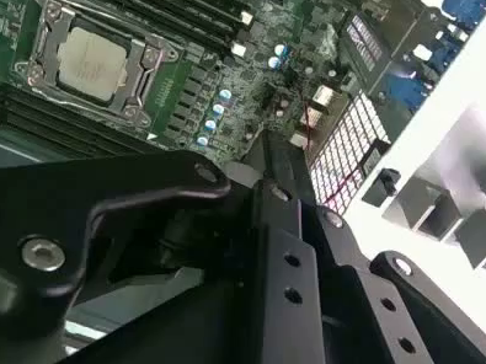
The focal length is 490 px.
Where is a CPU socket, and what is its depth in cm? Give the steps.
Position in the image: (97, 59)
Opposite edges: (75, 106), (111, 7)
Apparent size = √((111 − 75)² + (106 − 7)²) = 105 px
Actual size ≈ 7.6 cm
Distance = focal length × actual size / apparent size = 490 × 7.6 / 105 = 35.5 cm
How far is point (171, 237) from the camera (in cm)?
11.1
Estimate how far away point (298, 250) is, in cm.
10.0
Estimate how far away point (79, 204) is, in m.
0.087
